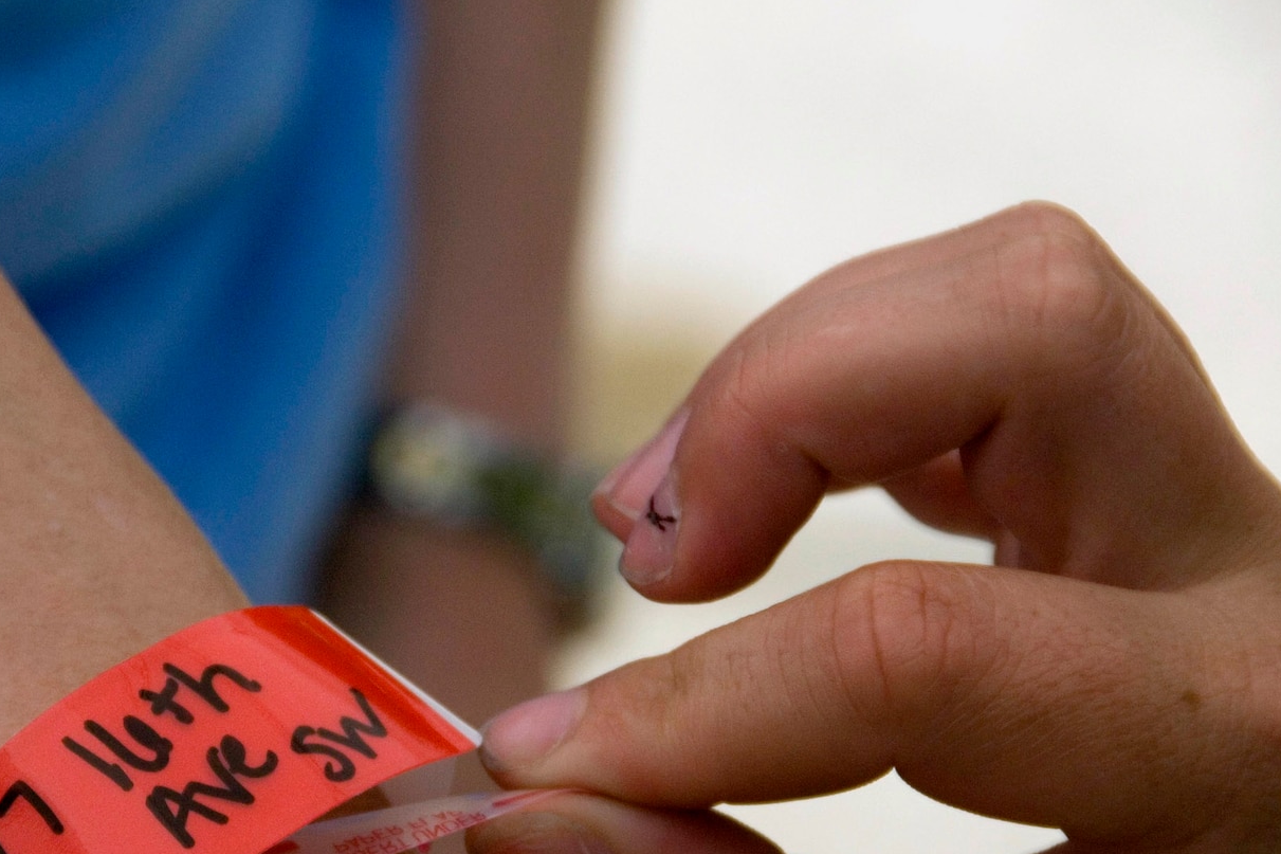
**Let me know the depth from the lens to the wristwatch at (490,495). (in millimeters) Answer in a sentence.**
Relative to the camera, the wristwatch at (490,495) sits at a depth of 422 millimeters.

